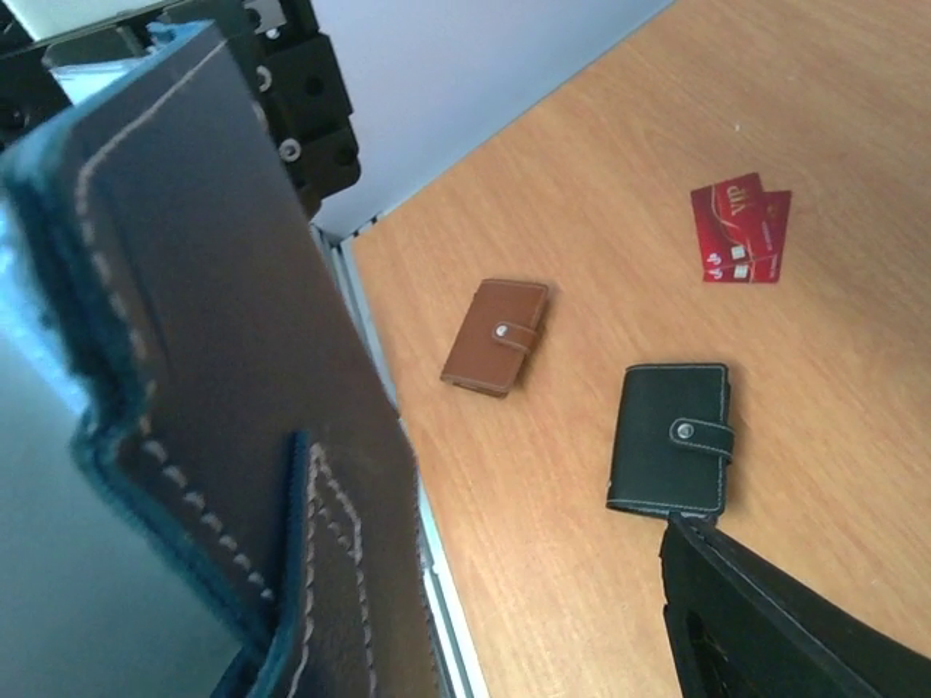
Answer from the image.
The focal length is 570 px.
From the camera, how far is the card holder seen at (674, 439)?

38 cm

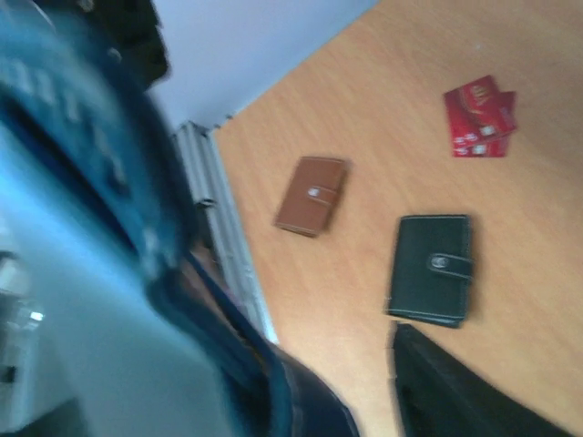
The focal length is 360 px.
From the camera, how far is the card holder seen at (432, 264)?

35 cm

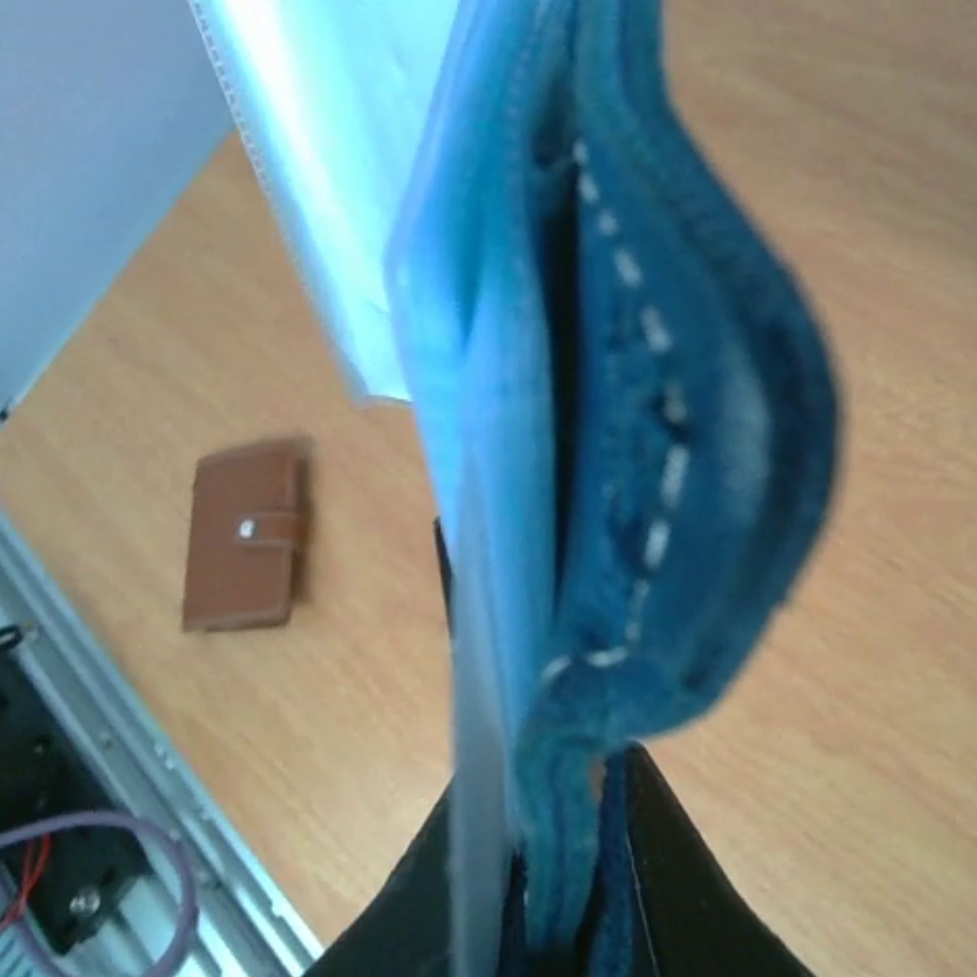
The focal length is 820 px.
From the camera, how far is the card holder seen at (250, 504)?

47 cm

